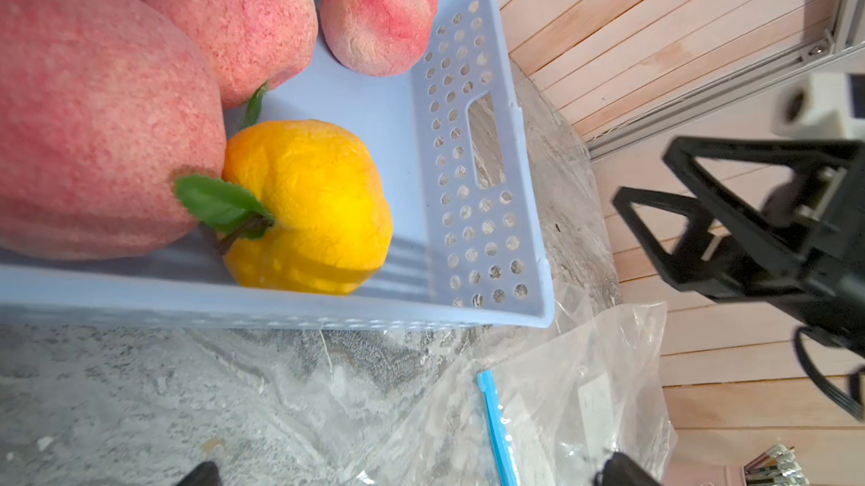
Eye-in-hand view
Operator: If a tape measure were stretched from the green leaf at <218, 201> to the orange-red fruit at <85, 109>, which way would it unroll in the image, right or left?
Robot: Left
Operator: In the camera's image, would moving the orange-red fruit at <85, 109> straight to the left head it toward the green leaf at <218, 201>?
Robot: No
